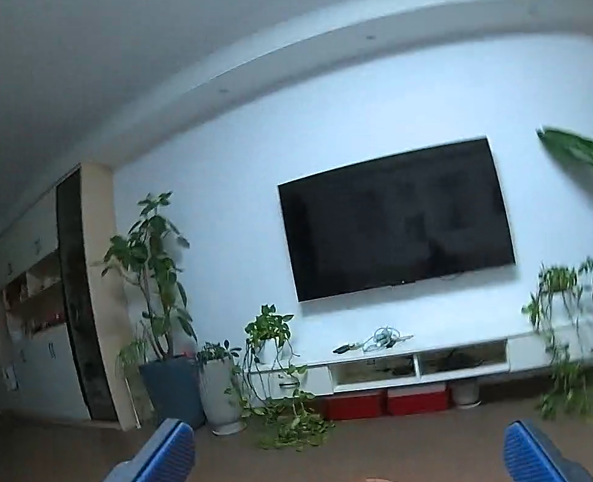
From the viewpoint of this photo, the spot at (122,315) is 3.03 meters away.
As far as I can tell, the spot at (100,254) is 3.03 meters from the camera.
Between the spot at (353,187) and the spot at (592,298), the one that comes first in depth is the spot at (592,298).
Seen from the camera, the spot at (106,376) lies at a depth of 2.74 meters.
The spot at (138,82) is at a depth of 2.66 meters.
A straight line from the spot at (353,187) to the spot at (487,400) would be 1.54 meters long.
